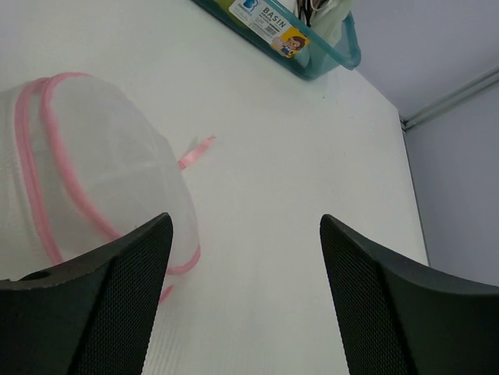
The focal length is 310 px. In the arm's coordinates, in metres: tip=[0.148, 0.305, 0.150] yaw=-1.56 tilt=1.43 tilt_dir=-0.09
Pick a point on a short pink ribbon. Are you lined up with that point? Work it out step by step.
Short pink ribbon: pixel (196, 151)
Going straight down, the gripper lands at: (148, 279)
Error right in the image ~ 0.028 m
Error up in the image ~ 0.141 m
Image right, in the arm's axes = (cos(yaw), sin(yaw)) = (cos(-1.56), sin(-1.56)) = (0.011, -1.000)
Image up, in the arm's axes = (-sin(yaw), cos(yaw)) = (1.000, 0.011)
Move = error right * image right + error up * image up = 0.028 * (0.011, -1.000) + 0.141 * (1.000, 0.011) = (0.141, -0.026) m
Goal = tip + move = (0.148, 0.305) + (0.141, -0.026) = (0.289, 0.279) m
Length of the move = sqrt(0.141**2 + (-0.026)**2) = 0.143 m
Lined up (within 0.02 m)? 0.143 >= 0.02, so no
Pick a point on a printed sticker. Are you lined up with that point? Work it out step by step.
Printed sticker: pixel (269, 24)
Going straight down, the gripper lands at: (148, 279)
Error right in the image ~ 0.095 m
Error up in the image ~ 0.367 m
Image right, in the arm's axes = (cos(yaw), sin(yaw)) = (cos(-1.56), sin(-1.56)) = (0.011, -1.000)
Image up, in the arm's axes = (-sin(yaw), cos(yaw)) = (1.000, 0.011)
Move = error right * image right + error up * image up = 0.095 * (0.011, -1.000) + 0.367 * (1.000, 0.011) = (0.368, -0.091) m
Goal = tip + move = (0.148, 0.305) + (0.368, -0.091) = (0.516, 0.214) m
Length of the move = sqrt(0.368**2 + (-0.091)**2) = 0.379 m
Lined up (within 0.02 m)? 0.379 >= 0.02, so no
